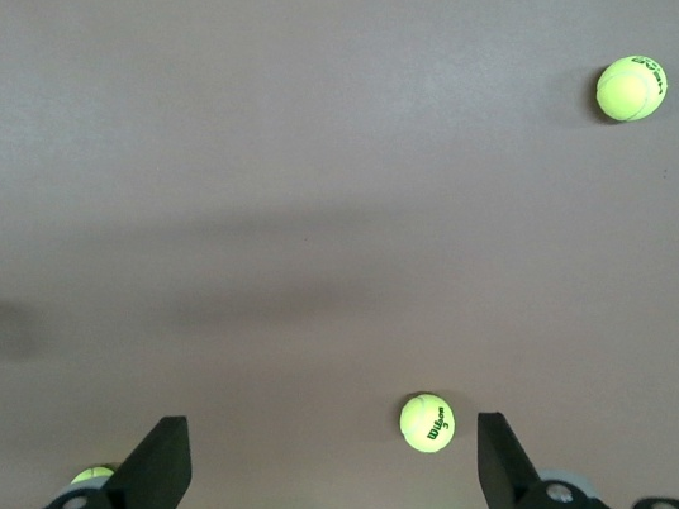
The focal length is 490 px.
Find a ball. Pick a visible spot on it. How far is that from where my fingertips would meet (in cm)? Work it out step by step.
Where the fingertips would meet: at (334, 421), depth ≈ 16.4 cm
Ball: at (632, 87), depth ≈ 50.1 cm
Forward = object depth - fingertip depth = 50.1 - 16.4 = 33.7 cm
Right of the fingertips ≈ 28.5 cm
Down from the fingertips ≈ -21.9 cm
Distance = √(forward² + right² + down²) = √(33.7² + 28.5² + (-21.9)²) = 49.3 cm
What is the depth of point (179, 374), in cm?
65.2
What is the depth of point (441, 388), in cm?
64.3
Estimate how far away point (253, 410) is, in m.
0.660
